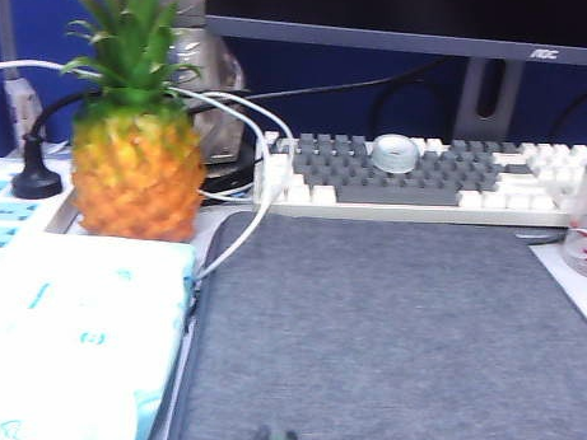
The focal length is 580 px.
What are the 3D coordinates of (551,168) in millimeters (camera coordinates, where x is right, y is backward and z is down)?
(274, -597, -55)

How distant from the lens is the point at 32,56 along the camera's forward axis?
647mm

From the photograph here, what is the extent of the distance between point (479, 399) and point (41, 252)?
28.2cm

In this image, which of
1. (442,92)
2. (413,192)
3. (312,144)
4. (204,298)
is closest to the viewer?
(204,298)

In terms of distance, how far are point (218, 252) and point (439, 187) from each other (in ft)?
0.76

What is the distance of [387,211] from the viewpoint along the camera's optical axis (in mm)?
523

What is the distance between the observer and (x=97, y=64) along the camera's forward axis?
42.3 cm

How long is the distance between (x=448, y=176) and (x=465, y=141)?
0.08 meters

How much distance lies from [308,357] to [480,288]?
6.20 inches

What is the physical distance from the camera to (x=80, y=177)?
44.7cm

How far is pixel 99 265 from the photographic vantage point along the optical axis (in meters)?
0.37

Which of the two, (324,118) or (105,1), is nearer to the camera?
(105,1)

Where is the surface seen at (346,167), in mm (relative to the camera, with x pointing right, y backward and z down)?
(53, -573, -53)

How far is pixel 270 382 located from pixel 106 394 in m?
0.09

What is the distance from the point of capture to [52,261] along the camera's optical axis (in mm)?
372

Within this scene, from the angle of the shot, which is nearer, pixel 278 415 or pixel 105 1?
pixel 278 415

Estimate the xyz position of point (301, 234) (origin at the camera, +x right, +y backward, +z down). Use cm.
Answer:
(0.6, -48.3, 1.2)

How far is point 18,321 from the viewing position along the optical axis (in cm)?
31.6

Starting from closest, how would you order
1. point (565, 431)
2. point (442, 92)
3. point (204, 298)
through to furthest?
point (565, 431) < point (204, 298) < point (442, 92)

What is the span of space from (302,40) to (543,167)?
29.3 centimetres

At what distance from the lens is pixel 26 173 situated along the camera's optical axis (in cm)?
49.2

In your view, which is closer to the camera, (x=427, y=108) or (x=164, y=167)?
(x=164, y=167)

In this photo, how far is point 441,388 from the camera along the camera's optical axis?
33.0 centimetres
